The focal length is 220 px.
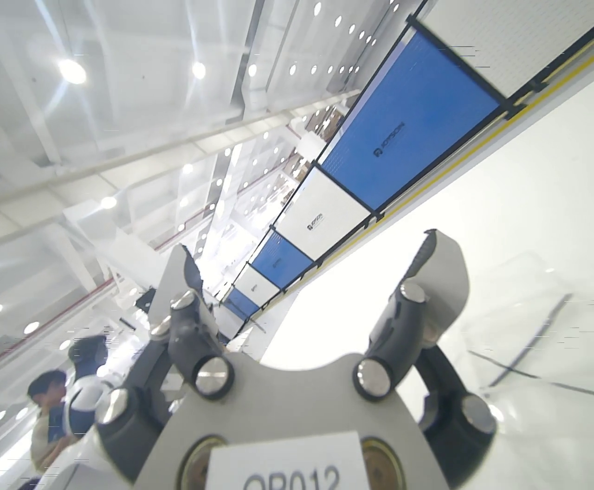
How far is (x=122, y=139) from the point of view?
5.206 m

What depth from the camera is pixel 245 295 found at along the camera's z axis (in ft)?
14.644

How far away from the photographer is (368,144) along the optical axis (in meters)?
2.144

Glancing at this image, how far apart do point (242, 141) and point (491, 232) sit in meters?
7.668

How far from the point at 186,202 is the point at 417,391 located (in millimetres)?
8034

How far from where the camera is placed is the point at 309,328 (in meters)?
0.525

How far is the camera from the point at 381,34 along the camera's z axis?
8.974 metres

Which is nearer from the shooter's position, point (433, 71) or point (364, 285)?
point (364, 285)

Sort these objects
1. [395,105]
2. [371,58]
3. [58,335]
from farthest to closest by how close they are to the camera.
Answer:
1. [371,58]
2. [58,335]
3. [395,105]

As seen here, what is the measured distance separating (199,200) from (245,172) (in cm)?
198.4

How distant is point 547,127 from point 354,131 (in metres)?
2.055

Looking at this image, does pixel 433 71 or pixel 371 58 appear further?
pixel 371 58

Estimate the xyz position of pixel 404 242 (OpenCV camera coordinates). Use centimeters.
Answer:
(21.0, 1.5, 41.9)

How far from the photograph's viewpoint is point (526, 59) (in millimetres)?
1294

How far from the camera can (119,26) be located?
3.932 meters

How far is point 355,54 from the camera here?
30.643 ft

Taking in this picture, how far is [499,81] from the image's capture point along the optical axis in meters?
1.408

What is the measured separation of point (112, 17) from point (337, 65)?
8050 mm

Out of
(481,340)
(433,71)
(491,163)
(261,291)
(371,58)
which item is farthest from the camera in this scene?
(371,58)

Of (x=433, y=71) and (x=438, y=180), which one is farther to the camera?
(x=438, y=180)

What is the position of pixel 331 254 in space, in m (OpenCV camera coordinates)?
(0.477, 0.285, 3.166)

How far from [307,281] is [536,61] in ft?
9.743

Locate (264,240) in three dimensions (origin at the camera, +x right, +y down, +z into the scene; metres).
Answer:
(-0.584, 0.092, 3.516)
